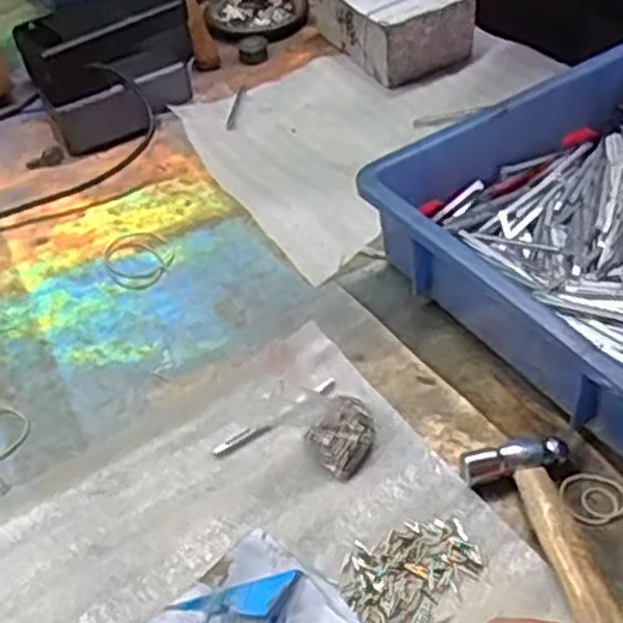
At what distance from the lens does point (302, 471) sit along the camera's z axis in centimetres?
48.5

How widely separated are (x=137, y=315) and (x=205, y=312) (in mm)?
49

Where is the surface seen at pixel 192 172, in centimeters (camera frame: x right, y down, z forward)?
(-10.2, -11.8, 70.7)

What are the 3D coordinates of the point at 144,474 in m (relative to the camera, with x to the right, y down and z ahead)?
(-0.099, 0.097, 0.489)

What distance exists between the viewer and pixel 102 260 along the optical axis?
63.3 cm

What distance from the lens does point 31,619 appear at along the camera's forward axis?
421 millimetres

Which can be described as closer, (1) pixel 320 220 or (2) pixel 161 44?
(1) pixel 320 220

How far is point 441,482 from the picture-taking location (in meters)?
0.473

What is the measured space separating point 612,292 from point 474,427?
0.125 m

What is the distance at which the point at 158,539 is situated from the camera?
45.4 cm

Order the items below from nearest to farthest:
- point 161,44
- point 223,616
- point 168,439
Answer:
point 223,616, point 168,439, point 161,44

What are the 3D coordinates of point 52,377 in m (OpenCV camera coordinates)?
(-0.174, 0.044, 0.554)

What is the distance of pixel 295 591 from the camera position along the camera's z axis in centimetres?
38.7

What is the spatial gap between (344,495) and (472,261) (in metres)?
0.158

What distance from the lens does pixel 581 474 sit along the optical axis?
47.2cm

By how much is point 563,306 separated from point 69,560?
32.5 cm

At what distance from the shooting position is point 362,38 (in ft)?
2.531

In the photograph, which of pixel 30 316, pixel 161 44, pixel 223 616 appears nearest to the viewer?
pixel 223 616

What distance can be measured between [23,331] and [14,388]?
5.3 cm

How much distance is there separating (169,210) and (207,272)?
0.085 metres

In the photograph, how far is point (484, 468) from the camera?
0.465m

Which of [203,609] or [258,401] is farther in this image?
[258,401]

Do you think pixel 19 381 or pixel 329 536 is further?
pixel 19 381
